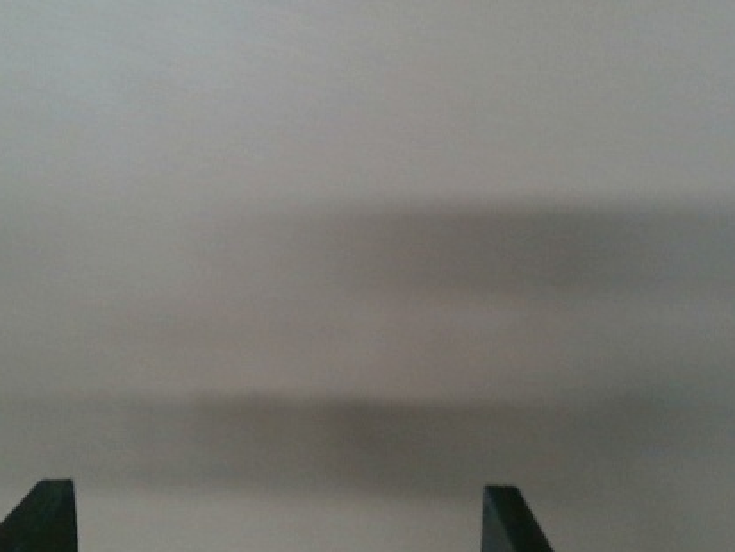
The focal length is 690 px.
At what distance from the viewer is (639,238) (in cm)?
23.7

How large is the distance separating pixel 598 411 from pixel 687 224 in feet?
0.23

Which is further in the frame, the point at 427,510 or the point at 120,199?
the point at 427,510

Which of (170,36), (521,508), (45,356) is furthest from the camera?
(45,356)

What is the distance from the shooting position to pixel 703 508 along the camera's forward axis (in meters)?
0.26

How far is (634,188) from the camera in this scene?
0.764ft

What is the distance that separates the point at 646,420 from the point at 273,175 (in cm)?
15.7

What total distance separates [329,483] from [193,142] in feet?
0.43

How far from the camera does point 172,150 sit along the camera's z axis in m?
0.23

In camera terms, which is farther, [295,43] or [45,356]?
[45,356]

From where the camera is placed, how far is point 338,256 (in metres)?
0.24

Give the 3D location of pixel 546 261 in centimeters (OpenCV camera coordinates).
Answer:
(6.1, -0.5, 23.9)

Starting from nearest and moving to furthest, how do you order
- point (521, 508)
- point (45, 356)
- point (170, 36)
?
point (521, 508), point (170, 36), point (45, 356)

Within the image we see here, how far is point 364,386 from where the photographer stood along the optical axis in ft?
0.82

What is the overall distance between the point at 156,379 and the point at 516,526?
15.8 cm

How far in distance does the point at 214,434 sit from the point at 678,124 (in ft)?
0.63

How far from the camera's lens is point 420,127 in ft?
0.75

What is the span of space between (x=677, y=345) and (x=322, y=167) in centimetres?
13.7

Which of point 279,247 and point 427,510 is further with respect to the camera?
point 427,510

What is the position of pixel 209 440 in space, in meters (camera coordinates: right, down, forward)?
(-0.058, 0.060, 0.255)

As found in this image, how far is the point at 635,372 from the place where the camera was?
247 millimetres

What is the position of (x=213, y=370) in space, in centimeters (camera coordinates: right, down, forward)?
(-5.6, 3.4, 24.9)

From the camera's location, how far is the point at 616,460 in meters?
0.25
